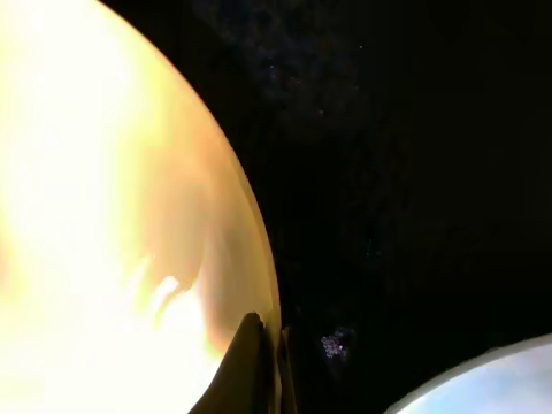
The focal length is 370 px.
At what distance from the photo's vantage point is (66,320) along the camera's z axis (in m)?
0.118

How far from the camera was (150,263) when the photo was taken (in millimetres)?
113

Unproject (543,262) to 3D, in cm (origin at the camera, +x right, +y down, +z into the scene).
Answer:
(7.1, 1.5, 10.1)

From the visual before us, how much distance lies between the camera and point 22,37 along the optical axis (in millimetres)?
105

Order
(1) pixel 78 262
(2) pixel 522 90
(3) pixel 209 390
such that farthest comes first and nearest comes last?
(1) pixel 78 262 → (2) pixel 522 90 → (3) pixel 209 390

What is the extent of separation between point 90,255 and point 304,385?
0.272 ft

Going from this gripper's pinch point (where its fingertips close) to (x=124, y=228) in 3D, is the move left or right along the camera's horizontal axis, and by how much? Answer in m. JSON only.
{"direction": "left", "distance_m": 0.043}

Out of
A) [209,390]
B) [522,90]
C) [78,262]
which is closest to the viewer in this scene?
[209,390]

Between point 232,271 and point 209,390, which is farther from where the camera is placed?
point 232,271

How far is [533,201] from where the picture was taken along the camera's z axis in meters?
0.099

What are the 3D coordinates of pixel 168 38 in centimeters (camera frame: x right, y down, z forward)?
(-2.9, -4.6, 9.9)

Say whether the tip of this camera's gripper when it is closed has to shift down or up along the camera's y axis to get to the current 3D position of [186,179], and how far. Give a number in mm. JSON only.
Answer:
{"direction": "up", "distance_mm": 42}

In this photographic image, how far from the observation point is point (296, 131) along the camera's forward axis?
0.100m

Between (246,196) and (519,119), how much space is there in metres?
0.073

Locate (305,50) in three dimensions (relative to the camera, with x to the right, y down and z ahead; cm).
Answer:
(0.8, -4.1, 9.8)

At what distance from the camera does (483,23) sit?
0.094 meters

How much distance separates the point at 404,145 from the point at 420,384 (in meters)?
0.068

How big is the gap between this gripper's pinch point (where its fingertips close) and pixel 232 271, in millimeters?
20

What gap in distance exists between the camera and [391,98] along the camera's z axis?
98 millimetres

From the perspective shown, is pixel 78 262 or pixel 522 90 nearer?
pixel 522 90

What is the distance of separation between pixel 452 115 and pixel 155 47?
8.1cm

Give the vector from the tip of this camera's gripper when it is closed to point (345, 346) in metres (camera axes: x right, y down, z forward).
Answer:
(0.024, 0.005, 0.012)

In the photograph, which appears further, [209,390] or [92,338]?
[92,338]

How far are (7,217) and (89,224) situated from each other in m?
0.029

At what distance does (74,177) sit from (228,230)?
0.051 meters

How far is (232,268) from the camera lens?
0.103 m

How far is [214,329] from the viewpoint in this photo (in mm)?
106
